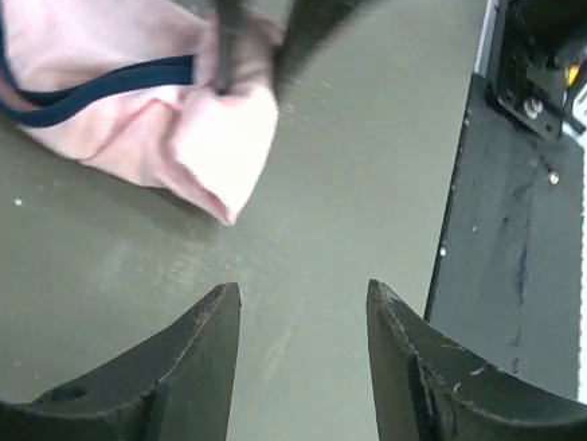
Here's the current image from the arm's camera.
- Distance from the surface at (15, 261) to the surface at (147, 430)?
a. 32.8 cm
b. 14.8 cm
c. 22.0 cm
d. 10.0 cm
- b. 14.8 cm
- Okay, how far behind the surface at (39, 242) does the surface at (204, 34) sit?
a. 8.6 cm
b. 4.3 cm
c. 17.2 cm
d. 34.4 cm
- b. 4.3 cm
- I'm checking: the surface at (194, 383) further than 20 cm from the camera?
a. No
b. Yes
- a. No
